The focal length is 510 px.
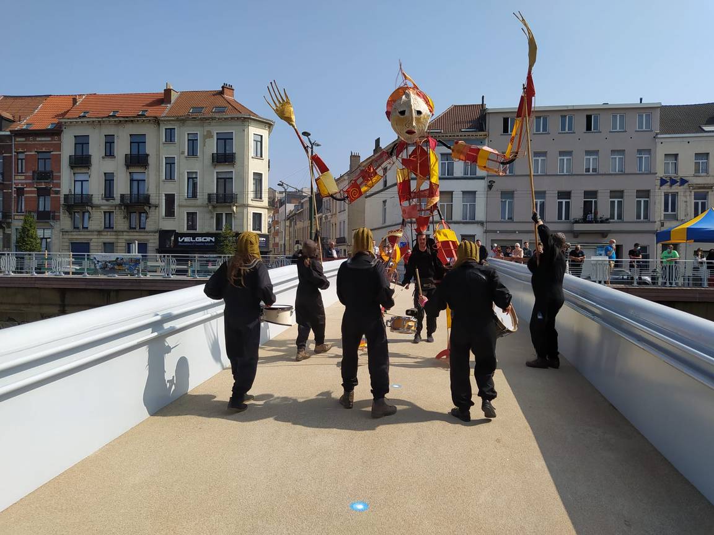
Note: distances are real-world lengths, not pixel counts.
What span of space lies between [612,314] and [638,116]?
114 feet

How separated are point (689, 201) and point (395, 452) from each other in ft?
122

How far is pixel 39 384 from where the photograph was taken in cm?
305

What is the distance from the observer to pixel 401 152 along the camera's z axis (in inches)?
279

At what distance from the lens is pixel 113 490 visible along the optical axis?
309cm

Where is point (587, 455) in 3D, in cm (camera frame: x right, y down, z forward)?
(164, 133, 362)

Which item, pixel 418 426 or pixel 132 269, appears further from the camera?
pixel 132 269

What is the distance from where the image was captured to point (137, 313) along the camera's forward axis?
13.7 ft

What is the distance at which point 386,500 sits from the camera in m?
2.99

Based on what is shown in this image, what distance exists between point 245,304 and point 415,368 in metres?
2.55

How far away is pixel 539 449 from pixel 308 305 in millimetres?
3578

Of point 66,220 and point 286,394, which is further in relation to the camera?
point 66,220

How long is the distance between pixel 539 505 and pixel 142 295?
21.2 m

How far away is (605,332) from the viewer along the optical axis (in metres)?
5.01

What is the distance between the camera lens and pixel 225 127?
125ft

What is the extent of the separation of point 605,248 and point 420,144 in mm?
15146

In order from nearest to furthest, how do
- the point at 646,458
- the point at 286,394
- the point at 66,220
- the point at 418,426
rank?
the point at 646,458, the point at 418,426, the point at 286,394, the point at 66,220

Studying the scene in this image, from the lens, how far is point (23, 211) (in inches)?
1542

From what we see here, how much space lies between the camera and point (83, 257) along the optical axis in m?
23.0

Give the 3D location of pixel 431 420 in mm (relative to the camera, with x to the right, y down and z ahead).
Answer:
(640, 1309, 4371)

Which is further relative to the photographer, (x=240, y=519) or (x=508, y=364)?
(x=508, y=364)

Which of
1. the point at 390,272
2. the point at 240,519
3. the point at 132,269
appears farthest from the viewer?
the point at 132,269

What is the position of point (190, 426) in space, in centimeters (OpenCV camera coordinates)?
(-134, 129, 412)
